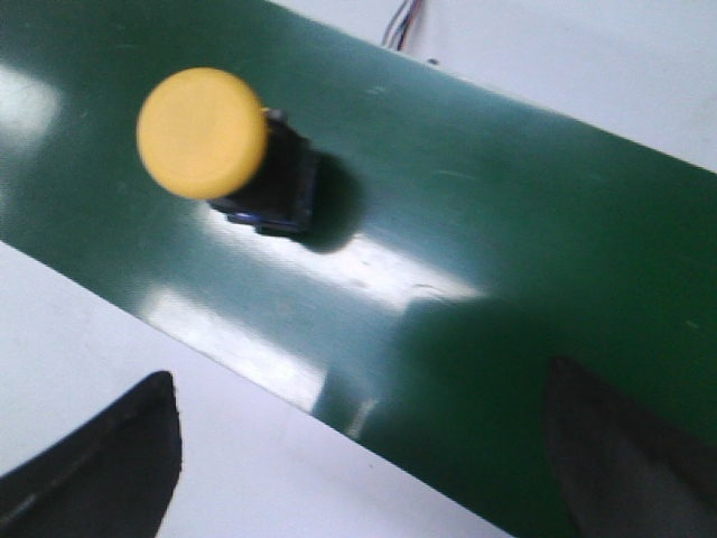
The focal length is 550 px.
[request] please estimate depth for the yellow button seen at 203,131
Measure in cm. Number only.
[reply] 15
[request] How far should the jaws open to grab the yellow button seen at 203,131? Measure in cm. Number only.
[reply] 4
